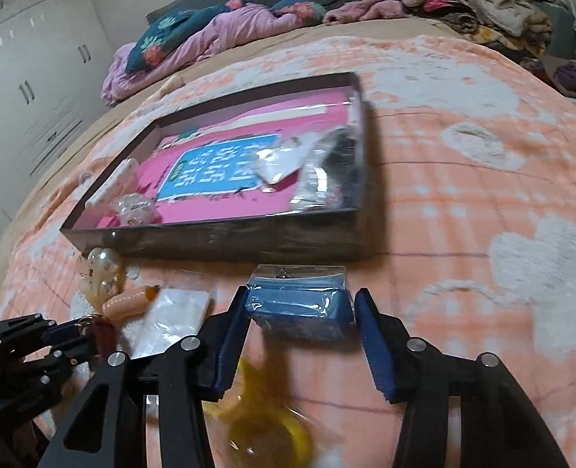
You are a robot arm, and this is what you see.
- Estimate depth: the bed at pixel (x=495, y=155). A rough figure will do.
- Roughly 15cm.
- Tell me which of the point at (x=242, y=417) and the point at (x=362, y=10) sits nearer to the lens.
- The point at (x=242, y=417).
- The blue bagged box at pixel (x=301, y=305) vs the point at (x=387, y=74), which is nearer the lens?
- The blue bagged box at pixel (x=301, y=305).
